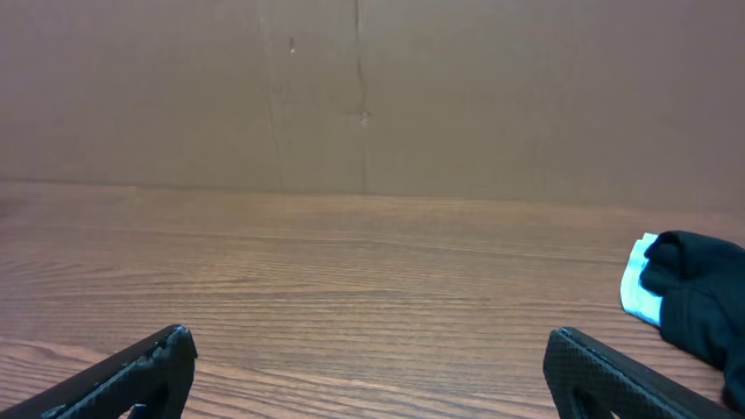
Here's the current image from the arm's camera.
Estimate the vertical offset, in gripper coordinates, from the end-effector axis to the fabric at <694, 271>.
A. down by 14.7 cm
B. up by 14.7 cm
A
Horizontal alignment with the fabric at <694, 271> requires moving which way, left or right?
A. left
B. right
B
